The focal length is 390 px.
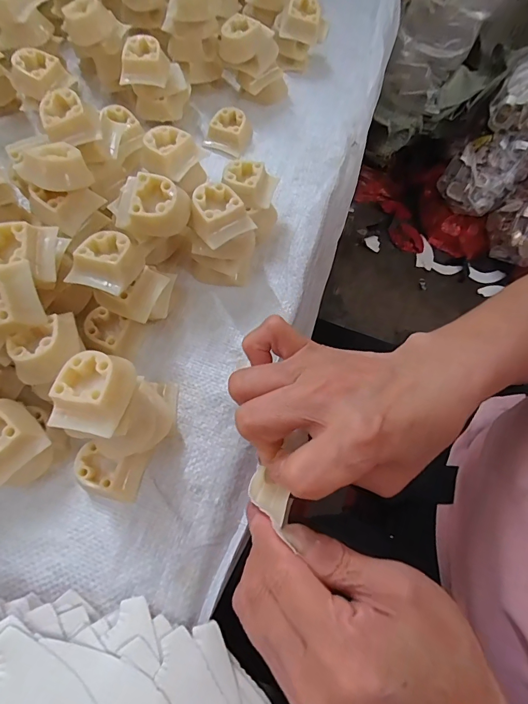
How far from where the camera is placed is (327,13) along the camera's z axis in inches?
17.26

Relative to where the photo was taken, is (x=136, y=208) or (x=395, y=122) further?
(x=395, y=122)

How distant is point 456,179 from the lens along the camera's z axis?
103.9 centimetres

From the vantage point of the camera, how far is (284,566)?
0.162 metres

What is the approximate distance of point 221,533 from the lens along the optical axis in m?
0.246

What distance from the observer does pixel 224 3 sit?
0.368 m

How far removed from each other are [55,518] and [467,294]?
47.28 inches

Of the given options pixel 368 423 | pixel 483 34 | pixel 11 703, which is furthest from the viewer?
pixel 483 34

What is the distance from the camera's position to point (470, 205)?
1078 mm

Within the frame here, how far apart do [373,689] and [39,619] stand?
0.583ft

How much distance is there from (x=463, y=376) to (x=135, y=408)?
0.593ft

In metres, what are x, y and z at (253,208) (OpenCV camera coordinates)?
(-0.008, -0.110, 0.296)

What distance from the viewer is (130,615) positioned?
21.6 centimetres

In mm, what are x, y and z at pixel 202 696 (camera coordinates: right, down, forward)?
(-33, 186, 208)

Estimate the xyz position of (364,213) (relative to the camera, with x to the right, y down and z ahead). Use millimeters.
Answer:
(321, -441, 1229)

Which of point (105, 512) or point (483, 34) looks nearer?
point (105, 512)

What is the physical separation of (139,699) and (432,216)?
1305 millimetres

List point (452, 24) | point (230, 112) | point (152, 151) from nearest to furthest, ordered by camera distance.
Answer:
point (152, 151), point (230, 112), point (452, 24)

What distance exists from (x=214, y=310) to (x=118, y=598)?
19.8 centimetres

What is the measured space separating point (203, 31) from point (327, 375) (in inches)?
14.07

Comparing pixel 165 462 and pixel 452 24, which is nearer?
pixel 165 462

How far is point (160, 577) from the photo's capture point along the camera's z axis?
0.233 meters

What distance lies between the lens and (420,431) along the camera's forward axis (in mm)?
177
